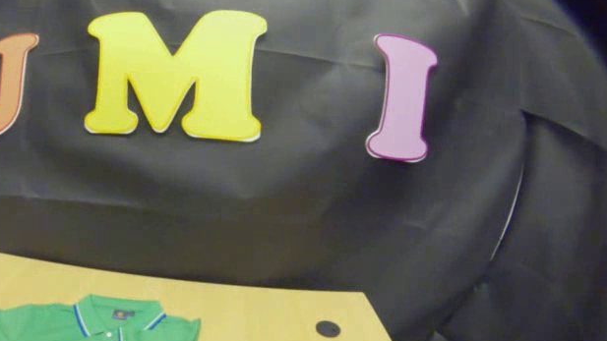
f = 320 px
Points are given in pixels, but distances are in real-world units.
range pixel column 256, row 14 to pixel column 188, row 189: 43.8 cm
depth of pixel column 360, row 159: 66.1 cm
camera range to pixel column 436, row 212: 72.7 cm
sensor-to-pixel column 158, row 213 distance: 58.9 cm
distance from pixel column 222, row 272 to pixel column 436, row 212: 54.1 cm
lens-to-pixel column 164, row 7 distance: 52.9 cm
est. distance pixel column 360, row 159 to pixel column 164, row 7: 52.6 cm
